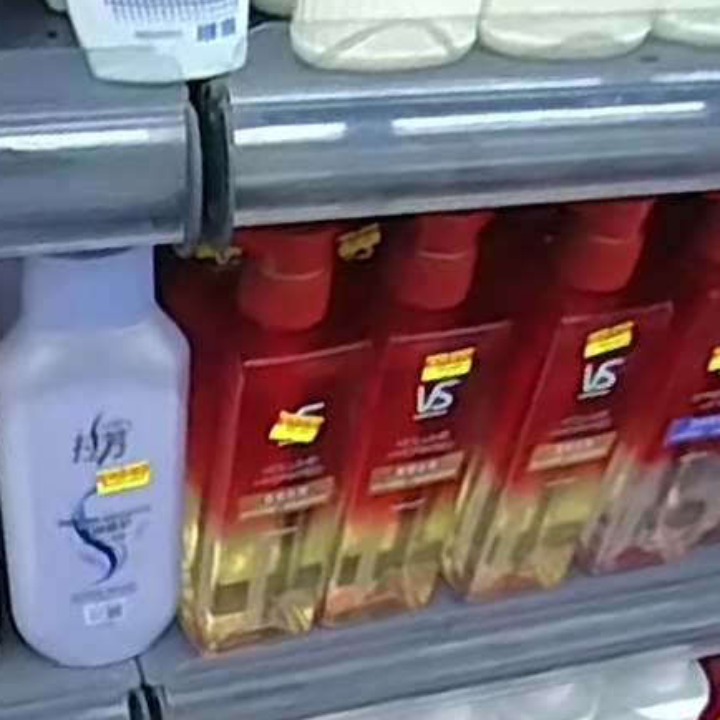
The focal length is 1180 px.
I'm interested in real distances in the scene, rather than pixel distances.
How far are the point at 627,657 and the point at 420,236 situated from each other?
14.44 inches

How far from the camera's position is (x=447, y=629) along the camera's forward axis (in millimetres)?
619

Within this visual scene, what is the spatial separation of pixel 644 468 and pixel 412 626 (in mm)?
138

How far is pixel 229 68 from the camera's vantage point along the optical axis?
35.8 centimetres

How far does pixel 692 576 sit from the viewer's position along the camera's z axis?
672mm

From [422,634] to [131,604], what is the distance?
174 millimetres

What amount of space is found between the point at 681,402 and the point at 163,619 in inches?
10.30

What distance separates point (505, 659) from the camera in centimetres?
69.1

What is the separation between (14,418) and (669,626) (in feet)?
1.445

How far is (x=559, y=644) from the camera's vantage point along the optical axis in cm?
69.6

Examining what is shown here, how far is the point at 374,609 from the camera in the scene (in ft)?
1.964

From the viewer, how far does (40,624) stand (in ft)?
1.643

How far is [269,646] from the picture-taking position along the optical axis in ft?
1.857

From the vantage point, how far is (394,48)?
372 millimetres

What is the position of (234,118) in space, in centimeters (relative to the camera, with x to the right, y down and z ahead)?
(-3.8, -7.0, 35.4)

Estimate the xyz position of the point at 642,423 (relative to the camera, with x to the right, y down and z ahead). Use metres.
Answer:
(0.130, 0.032, 0.570)

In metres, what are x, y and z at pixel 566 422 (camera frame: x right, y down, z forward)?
(0.091, 0.029, 0.543)

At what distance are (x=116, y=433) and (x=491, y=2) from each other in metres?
0.198
